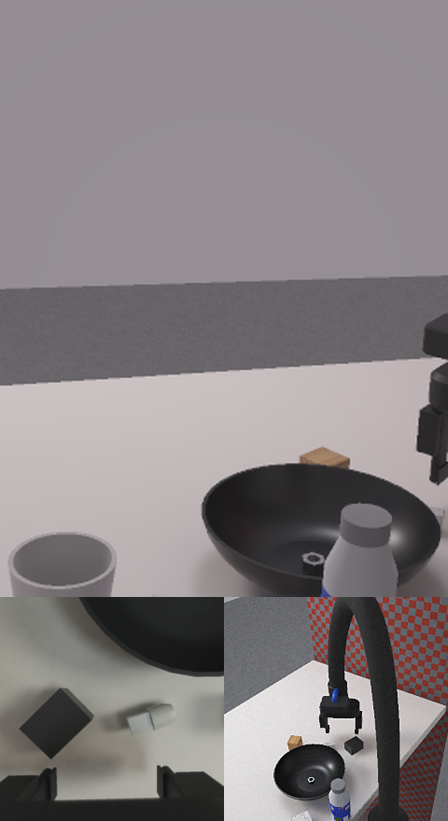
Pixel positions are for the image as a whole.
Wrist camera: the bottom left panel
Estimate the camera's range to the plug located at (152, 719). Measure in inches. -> 6 in.
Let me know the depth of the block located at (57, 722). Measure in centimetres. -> 14 cm.
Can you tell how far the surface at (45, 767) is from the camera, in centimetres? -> 17 cm.
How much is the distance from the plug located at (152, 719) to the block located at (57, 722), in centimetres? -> 7 cm.
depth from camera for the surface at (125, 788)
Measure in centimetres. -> 17 cm.
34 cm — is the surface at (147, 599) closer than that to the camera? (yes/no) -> Yes.
